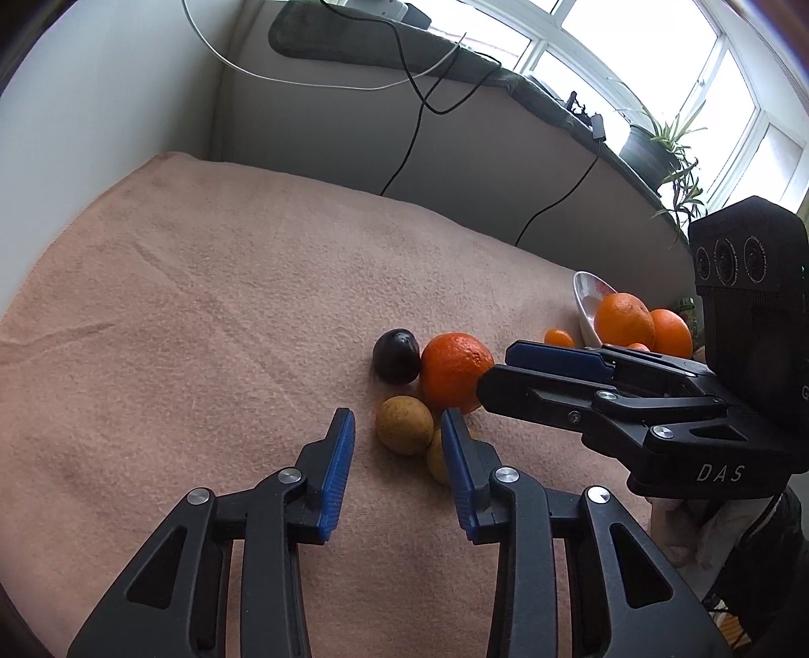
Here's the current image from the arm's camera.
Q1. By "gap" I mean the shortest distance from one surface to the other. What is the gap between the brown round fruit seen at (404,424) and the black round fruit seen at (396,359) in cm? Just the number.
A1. 1.9

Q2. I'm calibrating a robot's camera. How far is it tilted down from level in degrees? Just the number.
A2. 43

